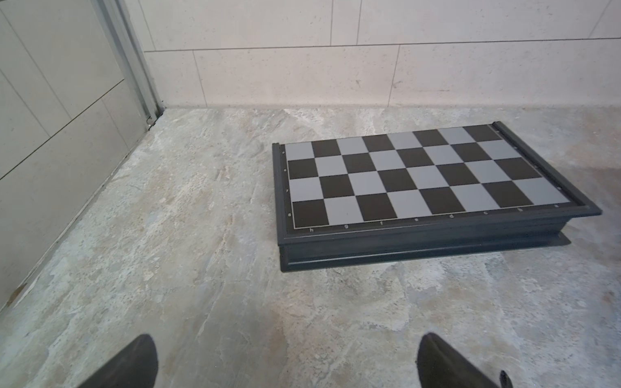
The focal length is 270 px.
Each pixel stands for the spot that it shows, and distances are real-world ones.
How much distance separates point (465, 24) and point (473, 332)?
14.11 inches

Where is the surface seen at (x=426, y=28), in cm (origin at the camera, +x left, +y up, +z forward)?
(-15.4, 21.0, 37.5)

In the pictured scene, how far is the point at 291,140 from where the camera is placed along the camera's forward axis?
36.1cm

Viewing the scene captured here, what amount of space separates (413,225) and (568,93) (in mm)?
398

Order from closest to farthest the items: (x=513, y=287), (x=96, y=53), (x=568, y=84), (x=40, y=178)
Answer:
1. (x=513, y=287)
2. (x=40, y=178)
3. (x=96, y=53)
4. (x=568, y=84)

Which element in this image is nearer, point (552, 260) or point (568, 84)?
point (552, 260)

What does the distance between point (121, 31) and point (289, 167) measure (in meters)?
0.336

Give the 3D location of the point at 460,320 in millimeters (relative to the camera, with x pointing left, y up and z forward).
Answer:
(-106, -84, 207)

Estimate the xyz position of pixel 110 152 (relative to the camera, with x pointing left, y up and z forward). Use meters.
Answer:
(0.293, 0.057, 0.376)

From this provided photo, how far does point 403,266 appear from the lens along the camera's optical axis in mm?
236

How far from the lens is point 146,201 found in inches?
11.46

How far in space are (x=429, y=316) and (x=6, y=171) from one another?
1.321 ft

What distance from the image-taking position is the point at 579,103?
0.429 metres

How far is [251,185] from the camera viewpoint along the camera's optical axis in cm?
30.4

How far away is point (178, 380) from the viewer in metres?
0.181

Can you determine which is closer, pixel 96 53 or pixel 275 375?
pixel 275 375

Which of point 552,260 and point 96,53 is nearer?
point 552,260

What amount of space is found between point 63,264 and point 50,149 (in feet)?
0.454

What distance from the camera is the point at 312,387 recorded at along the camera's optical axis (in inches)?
7.06

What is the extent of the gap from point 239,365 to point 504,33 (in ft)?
1.569

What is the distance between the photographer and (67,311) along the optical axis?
0.691 ft

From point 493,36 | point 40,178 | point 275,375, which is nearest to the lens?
point 275,375

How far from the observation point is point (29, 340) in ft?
0.643
